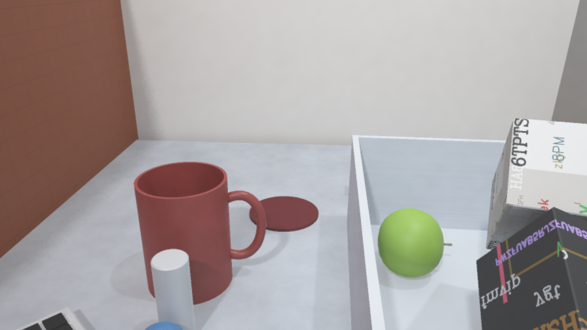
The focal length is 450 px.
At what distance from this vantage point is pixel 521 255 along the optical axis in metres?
0.270

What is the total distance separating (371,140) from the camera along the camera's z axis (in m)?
0.529

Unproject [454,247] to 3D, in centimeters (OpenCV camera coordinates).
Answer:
(18.9, 9.7, 52.4)

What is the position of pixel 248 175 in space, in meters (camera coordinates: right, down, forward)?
(-0.072, 0.016, 0.721)

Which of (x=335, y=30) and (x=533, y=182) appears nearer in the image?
(x=533, y=182)

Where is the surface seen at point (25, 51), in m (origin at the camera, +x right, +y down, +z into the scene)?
(-0.320, -0.136, 0.534)

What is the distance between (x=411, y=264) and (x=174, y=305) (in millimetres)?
225

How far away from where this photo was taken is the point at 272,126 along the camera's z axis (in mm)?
859

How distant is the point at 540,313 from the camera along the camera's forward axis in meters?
0.239

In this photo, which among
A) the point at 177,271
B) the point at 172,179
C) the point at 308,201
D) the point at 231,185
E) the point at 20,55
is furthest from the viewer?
the point at 231,185

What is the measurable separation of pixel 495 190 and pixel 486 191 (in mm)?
190

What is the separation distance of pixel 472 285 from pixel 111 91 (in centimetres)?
63.0

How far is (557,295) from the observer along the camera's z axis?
0.762 feet

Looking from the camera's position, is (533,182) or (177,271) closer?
(533,182)

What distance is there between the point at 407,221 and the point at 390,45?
44.1cm

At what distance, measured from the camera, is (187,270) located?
36.3 cm

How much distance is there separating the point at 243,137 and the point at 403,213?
1.562 ft

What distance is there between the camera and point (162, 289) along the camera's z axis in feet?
1.171

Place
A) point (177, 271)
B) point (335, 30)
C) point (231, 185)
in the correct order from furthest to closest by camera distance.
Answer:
1. point (335, 30)
2. point (231, 185)
3. point (177, 271)

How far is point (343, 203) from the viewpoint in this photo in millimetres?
632

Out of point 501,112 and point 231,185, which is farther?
point 501,112

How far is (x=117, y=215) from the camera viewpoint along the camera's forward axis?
0.594 metres

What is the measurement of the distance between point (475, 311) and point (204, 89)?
23.81 inches
